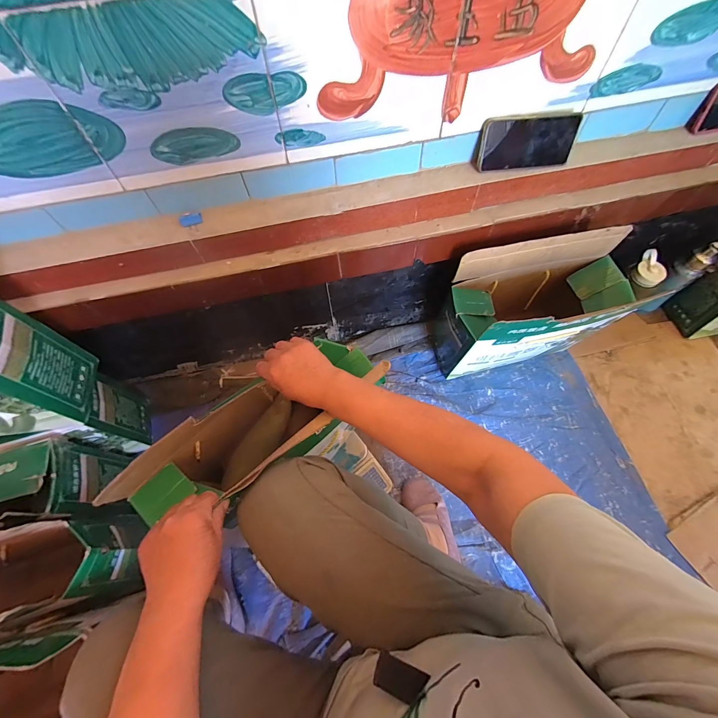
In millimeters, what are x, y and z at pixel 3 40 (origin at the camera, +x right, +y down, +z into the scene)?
(-362, -324, 342)

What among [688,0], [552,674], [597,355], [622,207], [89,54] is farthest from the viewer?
[597,355]

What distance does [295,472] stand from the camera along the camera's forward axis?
15.89 inches

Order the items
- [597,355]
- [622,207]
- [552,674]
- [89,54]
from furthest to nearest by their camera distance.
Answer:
[597,355], [622,207], [89,54], [552,674]

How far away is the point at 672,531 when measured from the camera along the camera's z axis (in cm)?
71.8

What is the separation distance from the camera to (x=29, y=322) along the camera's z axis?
1.675 feet

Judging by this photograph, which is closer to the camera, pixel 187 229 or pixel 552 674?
pixel 552 674

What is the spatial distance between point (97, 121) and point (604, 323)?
92.9 centimetres

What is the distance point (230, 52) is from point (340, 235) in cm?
27.9

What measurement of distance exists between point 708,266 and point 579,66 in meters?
0.614

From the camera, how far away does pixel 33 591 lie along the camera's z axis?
0.725 meters

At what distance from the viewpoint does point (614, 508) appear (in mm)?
748

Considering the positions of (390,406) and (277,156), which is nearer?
(390,406)

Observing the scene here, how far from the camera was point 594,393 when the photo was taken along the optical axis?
87.7cm

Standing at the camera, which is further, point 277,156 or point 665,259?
point 665,259

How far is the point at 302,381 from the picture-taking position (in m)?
0.434

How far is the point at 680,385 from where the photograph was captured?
34.19 inches

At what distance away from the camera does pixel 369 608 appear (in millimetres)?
346

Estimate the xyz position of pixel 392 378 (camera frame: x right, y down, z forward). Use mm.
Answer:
(92, 54, 915)

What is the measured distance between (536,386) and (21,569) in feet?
4.092

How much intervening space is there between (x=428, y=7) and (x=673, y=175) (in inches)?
22.10

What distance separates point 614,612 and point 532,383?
0.769 m

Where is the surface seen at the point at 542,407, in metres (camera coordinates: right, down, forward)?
(0.471, 0.123, 0.859)
